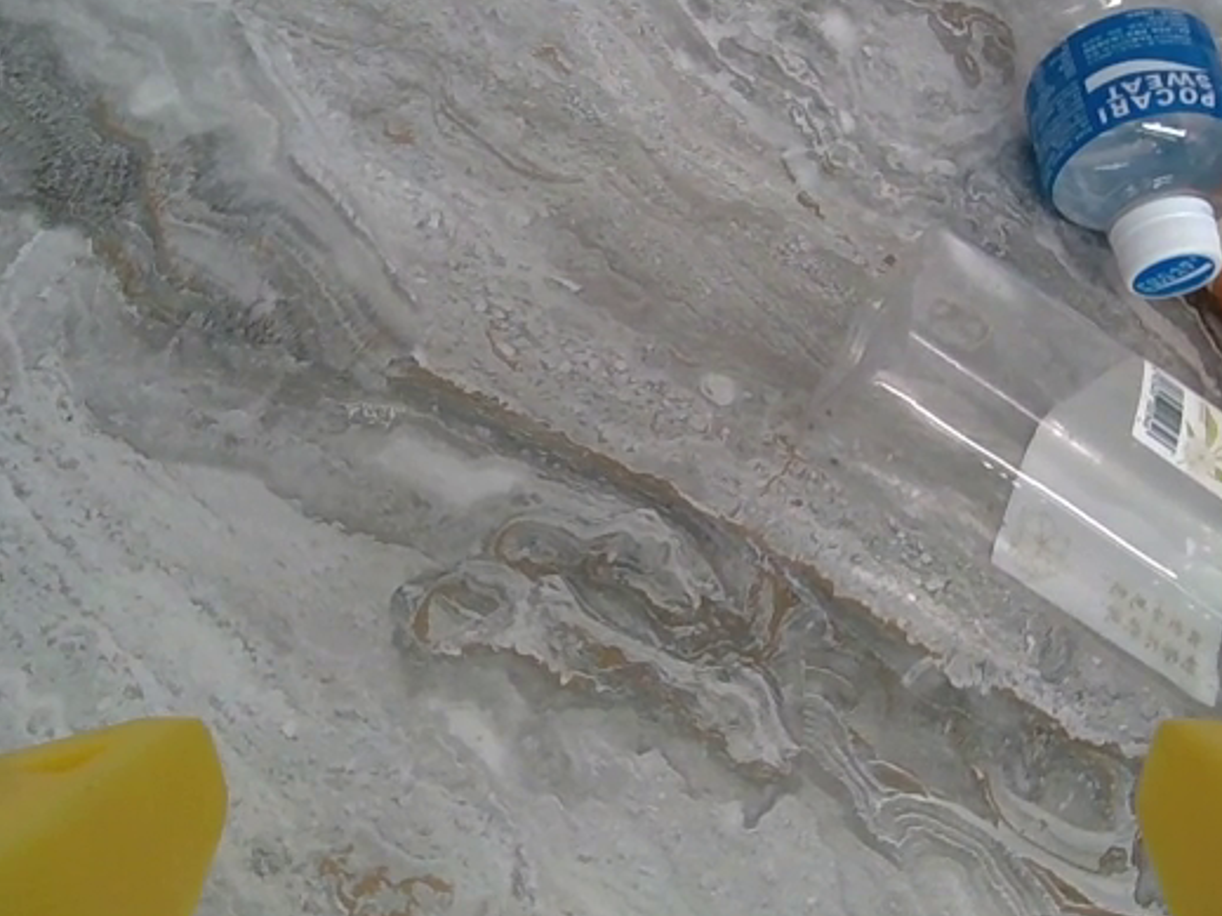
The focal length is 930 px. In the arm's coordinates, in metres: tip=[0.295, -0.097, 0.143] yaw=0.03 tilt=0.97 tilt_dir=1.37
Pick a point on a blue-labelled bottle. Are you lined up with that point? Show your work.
Blue-labelled bottle: at (1133, 109)
Spot straight below the gripper: (493, 845)
Error right in the picture ≈ 0.178 m
Error up in the picture ≈ 0.217 m
Picture right, in the arm's axes = (cos(yaw), sin(yaw)) = (cos(0.03), sin(0.03)) = (1.000, 0.030)
Picture up, in the arm's axes = (-sin(yaw), cos(yaw)) = (-0.030, 1.000)
Move = error right × picture right + error up × picture up = 0.178 × (1.000, 0.030) + 0.217 × (-0.030, 1.000) = (0.171, 0.222) m
New position = tip + move = (0.295, -0.097) + (0.171, 0.222) = (0.466, 0.125) m
Distance to move = √(0.171² + 0.222²) = 0.280 m
Lined up (within 0.02 m)? 0.280 ≥ 0.02, so no
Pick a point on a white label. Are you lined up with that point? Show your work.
White label: at (1128, 530)
Spot straight below the gripper: (493, 845)
Error right in the picture ≈ 0.191 m
Error up in the picture ≈ 0.093 m
Picture right, in the arm's axes = (cos(yaw), sin(yaw)) = (cos(0.03), sin(0.03)) = (1.000, 0.030)
Picture up, in the arm's axes = (-sin(yaw), cos(yaw)) = (-0.030, 1.000)
Move = error right × picture right + error up × picture up = 0.191 × (1.000, 0.030) + 0.093 × (-0.030, 1.000) = (0.188, 0.099) m
New position = tip + move = (0.295, -0.097) + (0.188, 0.099) = (0.483, 0.002) m
Distance to move = √(0.188² + 0.099²) = 0.212 m
Lined up (within 0.02 m)? 0.212 ≥ 0.02, so no
